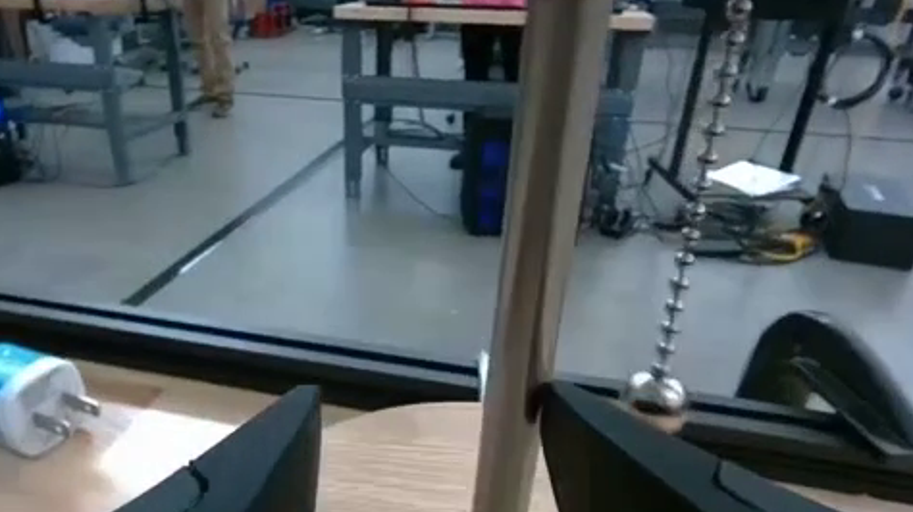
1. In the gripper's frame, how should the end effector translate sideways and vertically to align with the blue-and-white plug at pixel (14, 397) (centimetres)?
It's 13.4 centimetres left and 4.4 centimetres down in the gripper's frame.
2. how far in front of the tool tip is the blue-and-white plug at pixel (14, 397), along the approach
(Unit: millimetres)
88 millimetres forward.
